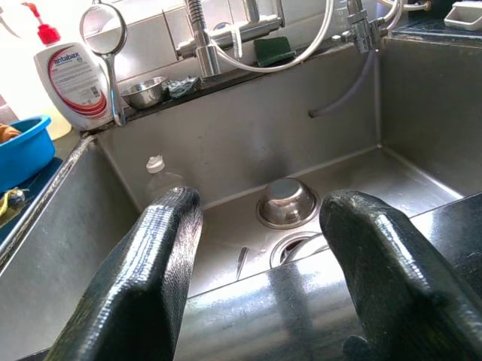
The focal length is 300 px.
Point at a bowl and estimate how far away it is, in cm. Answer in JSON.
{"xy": [286, 201], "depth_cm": 53.4}
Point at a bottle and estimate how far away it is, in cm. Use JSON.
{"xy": [162, 177], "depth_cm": 50.3}
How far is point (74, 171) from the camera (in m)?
0.410
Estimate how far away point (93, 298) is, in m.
0.056
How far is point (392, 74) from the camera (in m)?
0.522
